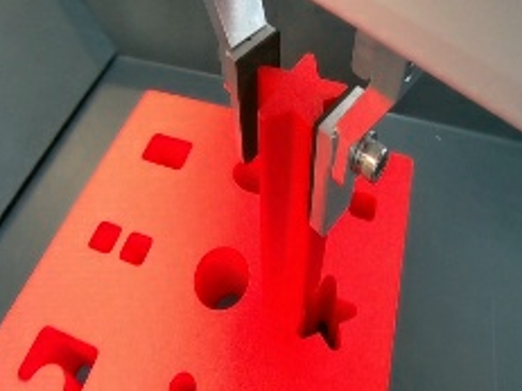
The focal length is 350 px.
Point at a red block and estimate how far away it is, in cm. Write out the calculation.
Position in the image: (141, 376)
Edges: (18, 299), (392, 342)
Span in the image = √((392 − 18)² + (342 − 299)²) = 376 px
Actual span ≈ 23.1 cm
Distance = focal length × actual span ÷ span in the image = 350 × 23.1 ÷ 376 = 21.5 cm
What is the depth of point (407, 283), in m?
0.275
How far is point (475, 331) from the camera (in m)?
0.256
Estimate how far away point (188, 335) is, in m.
0.207
